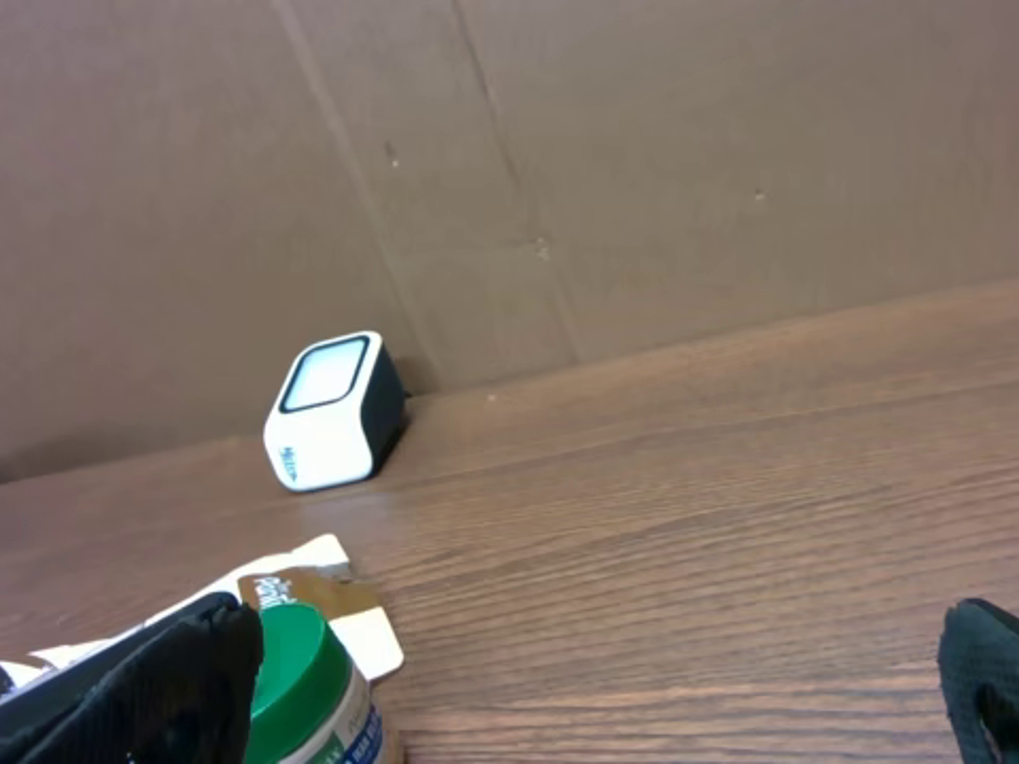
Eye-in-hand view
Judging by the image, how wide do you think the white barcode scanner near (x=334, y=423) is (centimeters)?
It's about 12 centimeters across.
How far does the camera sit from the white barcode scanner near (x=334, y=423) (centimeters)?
The depth is 55 centimeters.
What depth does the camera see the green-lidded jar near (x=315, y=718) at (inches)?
That's 10 inches.
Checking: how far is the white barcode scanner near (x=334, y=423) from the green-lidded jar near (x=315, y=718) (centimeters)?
About 33 centimeters apart.
